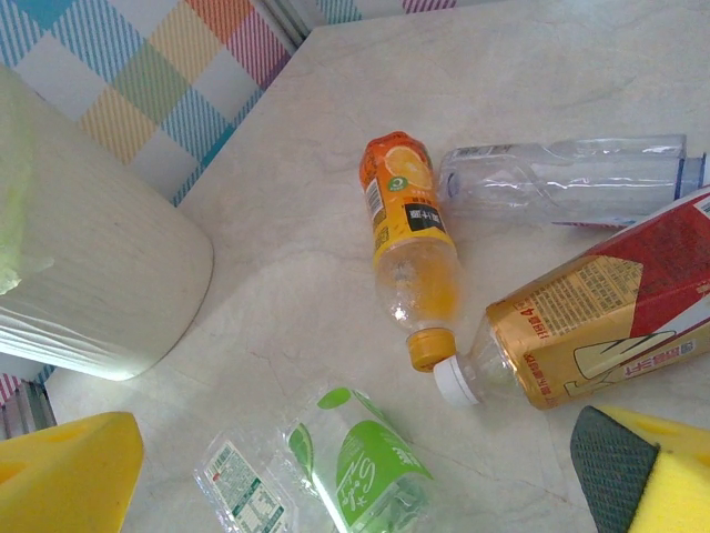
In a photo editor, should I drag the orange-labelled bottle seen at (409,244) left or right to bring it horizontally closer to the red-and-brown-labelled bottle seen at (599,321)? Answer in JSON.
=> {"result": "right"}
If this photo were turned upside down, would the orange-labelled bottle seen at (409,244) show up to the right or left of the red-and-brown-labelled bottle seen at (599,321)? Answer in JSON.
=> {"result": "right"}
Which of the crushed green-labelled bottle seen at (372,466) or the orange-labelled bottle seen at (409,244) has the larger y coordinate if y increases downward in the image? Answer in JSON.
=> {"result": "the crushed green-labelled bottle"}
